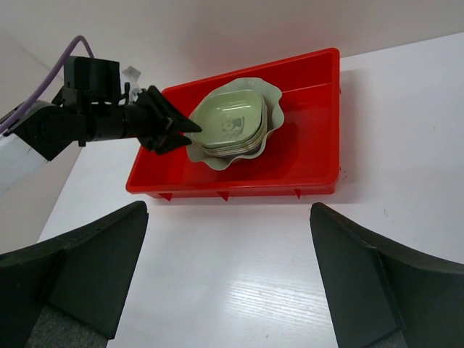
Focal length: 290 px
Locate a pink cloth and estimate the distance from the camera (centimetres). This image doesn't seem to have a pink cloth in it.
Where in the image can you see the bin? (304,145)
